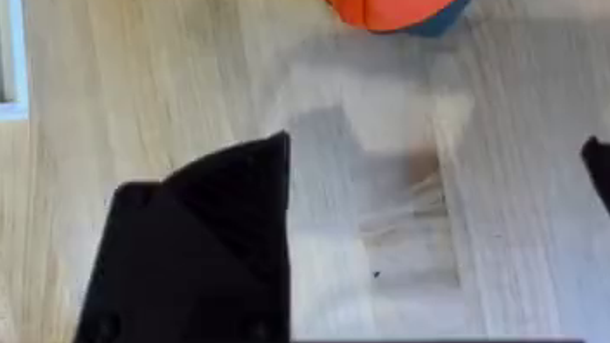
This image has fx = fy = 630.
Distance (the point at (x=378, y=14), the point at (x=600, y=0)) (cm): 10.8
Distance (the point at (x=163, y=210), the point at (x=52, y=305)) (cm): 28.9
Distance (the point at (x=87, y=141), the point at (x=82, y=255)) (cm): 6.8
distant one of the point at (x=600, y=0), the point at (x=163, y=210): point at (x=600, y=0)
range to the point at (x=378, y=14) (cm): 26.1
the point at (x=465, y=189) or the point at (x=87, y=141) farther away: point at (x=87, y=141)
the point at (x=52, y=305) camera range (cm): 38.6
